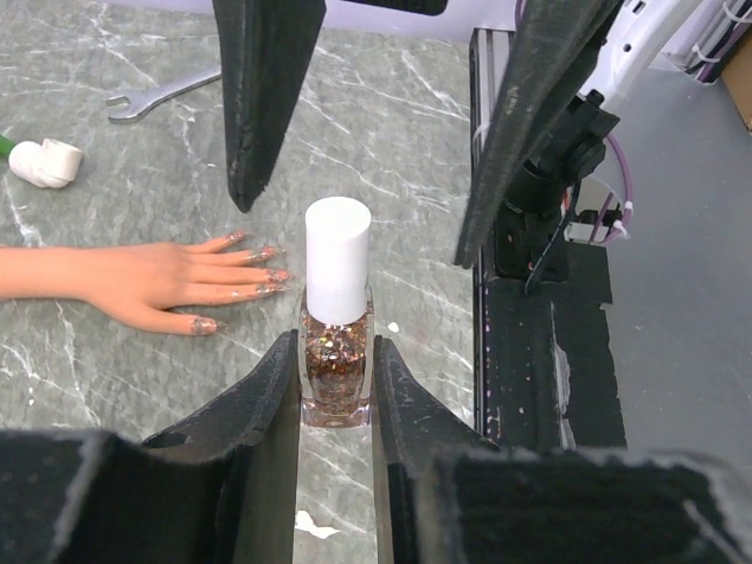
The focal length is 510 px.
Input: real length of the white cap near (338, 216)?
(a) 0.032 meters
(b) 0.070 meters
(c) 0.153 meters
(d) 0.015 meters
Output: (a)
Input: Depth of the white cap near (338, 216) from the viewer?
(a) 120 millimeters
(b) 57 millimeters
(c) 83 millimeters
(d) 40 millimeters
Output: (a)
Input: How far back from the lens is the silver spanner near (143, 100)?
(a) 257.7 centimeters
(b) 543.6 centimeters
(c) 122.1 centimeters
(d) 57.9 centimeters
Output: (d)
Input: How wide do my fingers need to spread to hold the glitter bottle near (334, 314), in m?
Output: 0.019 meters
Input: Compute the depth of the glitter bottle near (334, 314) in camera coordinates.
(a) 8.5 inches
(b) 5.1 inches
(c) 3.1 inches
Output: (b)
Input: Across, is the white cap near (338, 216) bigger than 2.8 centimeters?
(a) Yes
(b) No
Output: (b)
